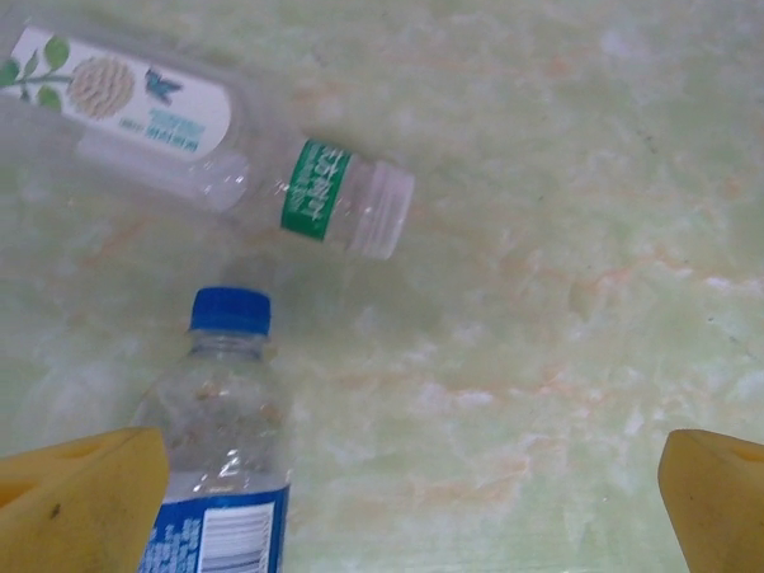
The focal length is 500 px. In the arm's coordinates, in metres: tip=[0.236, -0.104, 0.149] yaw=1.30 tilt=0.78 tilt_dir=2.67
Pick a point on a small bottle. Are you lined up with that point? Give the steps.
Small bottle: at (175, 128)
Where the gripper would land if lowered vertically: (354, 405)
Error right in the picture ≈ -0.073 m
Error up in the picture ≈ 0.096 m
Picture right, in the arm's axes = (cos(yaw), sin(yaw)) = (cos(1.30), sin(1.30)) = (0.267, 0.964)
Picture up, in the arm's axes = (-sin(yaw), cos(yaw)) = (-0.964, 0.267)
Move = error right × picture right + error up × picture up = -0.073 × (0.267, 0.964) + 0.096 × (-0.964, 0.267) = (-0.112, -0.045) m
Goal = tip + move = (0.236, -0.104) + (-0.112, -0.045) = (0.124, -0.149) m
Distance to move = √((-0.112)² + (-0.045)²) = 0.121 m
Lined up (within 0.02 m)? 0.121 ≥ 0.02, so no
